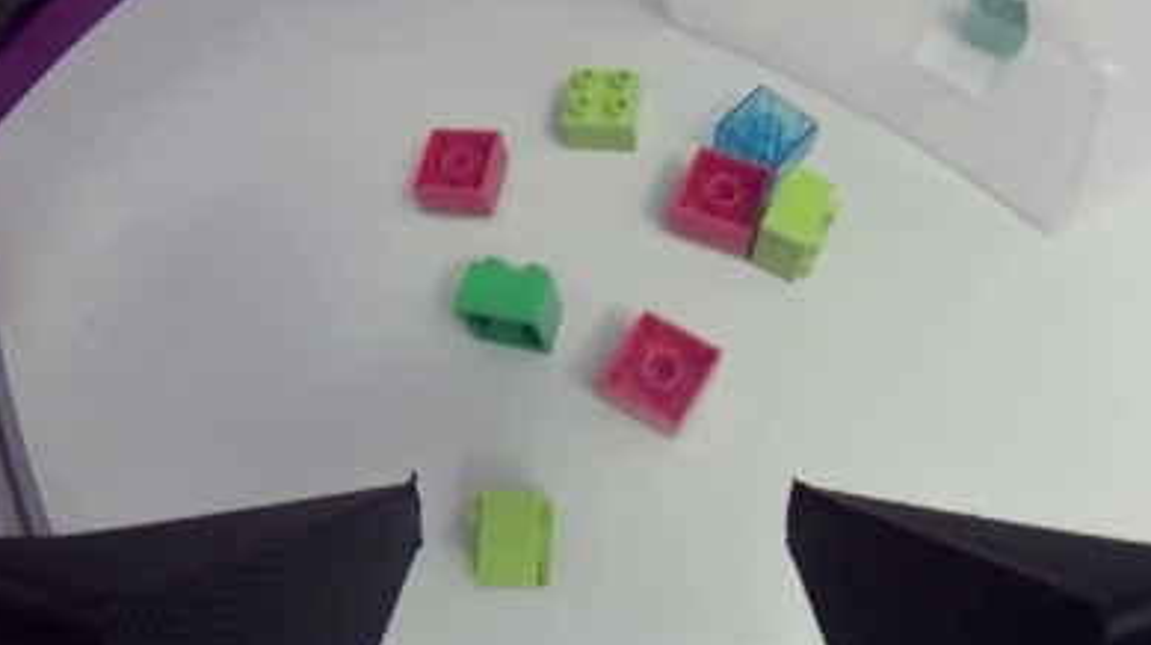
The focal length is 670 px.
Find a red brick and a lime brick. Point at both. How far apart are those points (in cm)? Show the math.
Red brick: at (664, 368), depth: about 23.7 cm
Lime brick: at (516, 539), depth: about 20.3 cm
Difference across the image: about 7.1 cm
Depth difference = 23.7 - 20.3 = 3.4 cm
Total distance = sqrt(difference across the image^2 + depth difference^2) = sqrt(7.1^2 + 3.4^2) = 7.9 cm
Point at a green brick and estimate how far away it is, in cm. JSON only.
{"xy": [507, 297], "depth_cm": 23.4}
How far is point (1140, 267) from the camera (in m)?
0.254
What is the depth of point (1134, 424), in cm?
22.8
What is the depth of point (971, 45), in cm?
21.1
